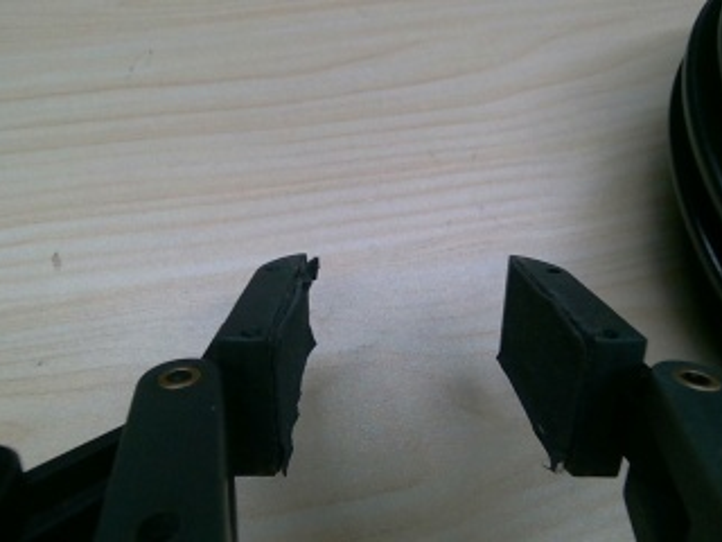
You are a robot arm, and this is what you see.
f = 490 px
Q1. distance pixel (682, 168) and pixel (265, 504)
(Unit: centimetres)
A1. 12.2cm

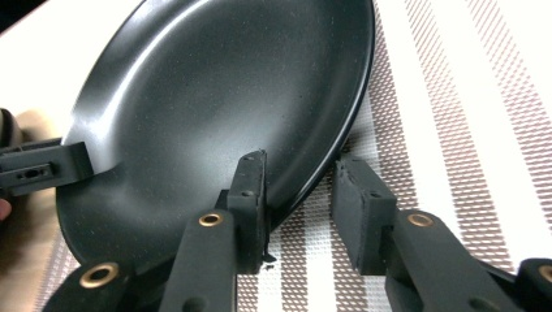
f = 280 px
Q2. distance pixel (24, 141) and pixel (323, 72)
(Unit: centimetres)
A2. 34.0cm

